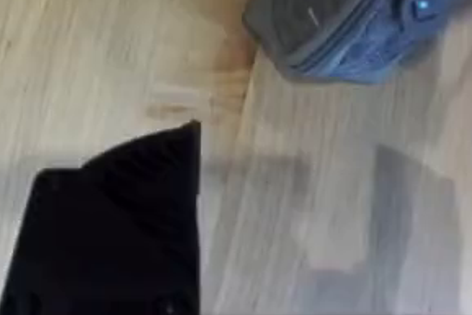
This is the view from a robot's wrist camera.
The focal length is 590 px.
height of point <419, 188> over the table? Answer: It's 0.0 inches up.
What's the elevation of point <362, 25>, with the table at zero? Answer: It's 2.6 inches up.
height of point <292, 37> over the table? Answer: Its height is 1.5 inches.
